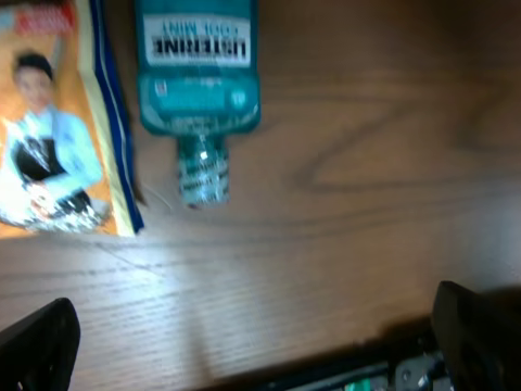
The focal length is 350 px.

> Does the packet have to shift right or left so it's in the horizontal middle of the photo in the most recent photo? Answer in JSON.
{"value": "right"}
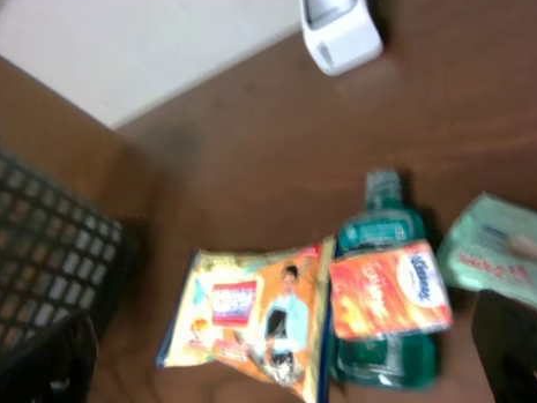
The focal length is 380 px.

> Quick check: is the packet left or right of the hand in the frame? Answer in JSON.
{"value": "right"}
